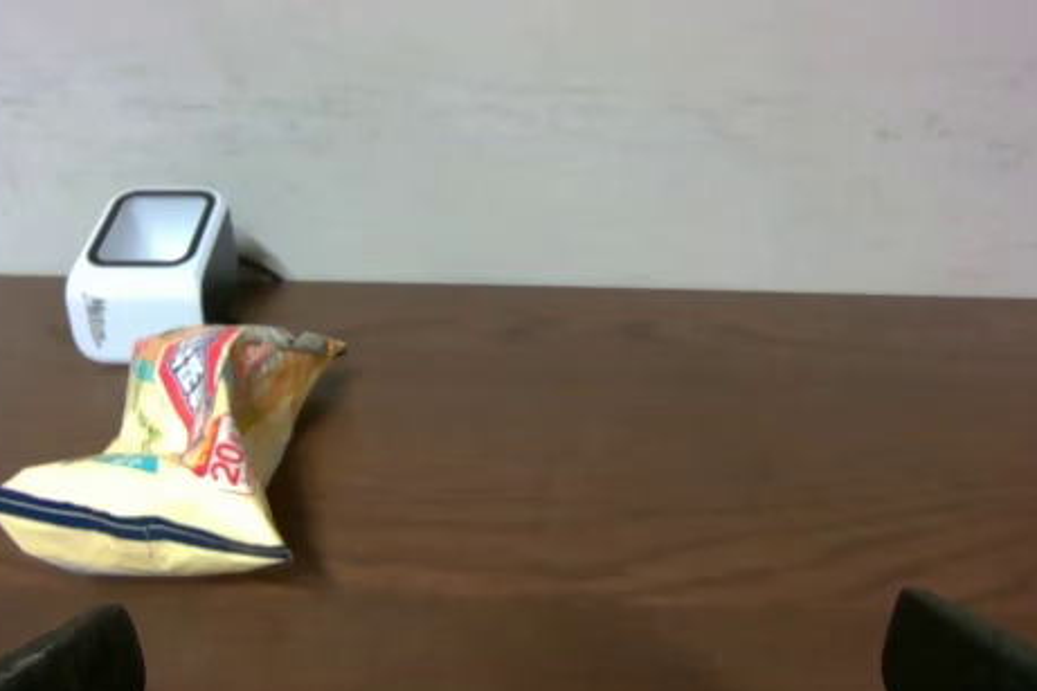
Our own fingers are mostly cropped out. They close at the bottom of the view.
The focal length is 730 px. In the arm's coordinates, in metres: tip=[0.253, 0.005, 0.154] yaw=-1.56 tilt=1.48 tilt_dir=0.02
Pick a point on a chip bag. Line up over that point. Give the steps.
Chip bag: at (149, 507)
Where the gripper would land: below the picture
Offset right in the picture ≈ -0.141 m
Offset up in the picture ≈ 0.164 m
Picture right, in the arm's axes = (cos(yaw), sin(yaw)) = (cos(-1.56), sin(-1.56)) = (0.011, -1.000)
Picture up, in the arm's axes = (-sin(yaw), cos(yaw)) = (1.000, 0.011)
Move = offset right × picture right + offset up × picture up = -0.141 × (0.011, -1.000) + 0.164 × (1.000, 0.011) = (0.162, 0.143) m
Target = tip + move = (0.253, 0.005) + (0.162, 0.143) = (0.415, 0.148) m
Distance to move = √(0.162² + 0.143²) = 0.216 m
Lined up to begin with (within 0.02 m)? 0.216 ≥ 0.02, so no
